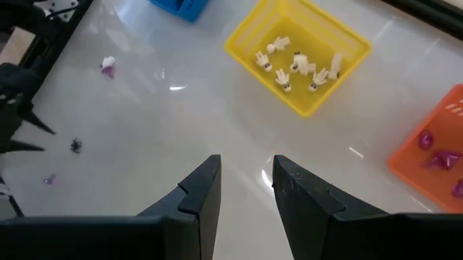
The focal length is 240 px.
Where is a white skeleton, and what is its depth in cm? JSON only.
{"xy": [262, 61], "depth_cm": 34.7}
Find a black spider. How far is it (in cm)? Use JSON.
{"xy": [76, 145], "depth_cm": 48.1}
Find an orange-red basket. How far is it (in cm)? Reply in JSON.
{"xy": [435, 180], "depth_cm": 27.5}
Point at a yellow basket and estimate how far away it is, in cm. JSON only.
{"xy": [280, 18], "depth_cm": 34.7}
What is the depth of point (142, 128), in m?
0.428
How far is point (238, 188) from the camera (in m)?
0.358
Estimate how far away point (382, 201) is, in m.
0.294
